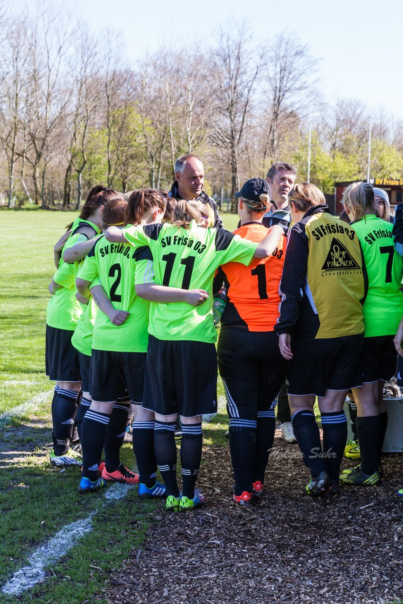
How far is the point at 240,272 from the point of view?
385 cm

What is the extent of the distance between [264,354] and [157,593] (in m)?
1.58

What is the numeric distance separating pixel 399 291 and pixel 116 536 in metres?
2.49

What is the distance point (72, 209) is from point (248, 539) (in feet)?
204

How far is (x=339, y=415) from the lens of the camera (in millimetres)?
3924

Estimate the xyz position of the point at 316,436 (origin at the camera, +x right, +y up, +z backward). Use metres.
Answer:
(0.79, -0.92, -3.90)

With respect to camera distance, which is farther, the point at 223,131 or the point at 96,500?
the point at 223,131

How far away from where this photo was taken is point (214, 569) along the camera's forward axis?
10.1ft

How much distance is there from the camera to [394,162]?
63562mm

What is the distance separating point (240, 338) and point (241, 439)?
2.25 feet

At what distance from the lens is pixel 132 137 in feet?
199

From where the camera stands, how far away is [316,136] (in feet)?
198

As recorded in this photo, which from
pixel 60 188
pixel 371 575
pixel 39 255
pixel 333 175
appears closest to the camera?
pixel 371 575

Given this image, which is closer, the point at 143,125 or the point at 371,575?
the point at 371,575

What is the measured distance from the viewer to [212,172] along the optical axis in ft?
224

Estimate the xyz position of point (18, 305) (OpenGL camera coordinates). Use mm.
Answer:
(-3944, -76, -12203)

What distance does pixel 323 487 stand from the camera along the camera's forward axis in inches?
150

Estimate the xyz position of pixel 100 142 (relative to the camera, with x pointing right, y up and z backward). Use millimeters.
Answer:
(-11052, 17471, -62219)

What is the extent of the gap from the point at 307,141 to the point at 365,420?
191ft

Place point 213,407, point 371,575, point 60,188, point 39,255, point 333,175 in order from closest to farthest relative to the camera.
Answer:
point 371,575 → point 213,407 → point 39,255 → point 333,175 → point 60,188

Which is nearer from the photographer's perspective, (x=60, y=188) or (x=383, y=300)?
(x=383, y=300)

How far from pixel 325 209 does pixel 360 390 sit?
1.34m

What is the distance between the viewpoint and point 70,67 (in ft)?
199
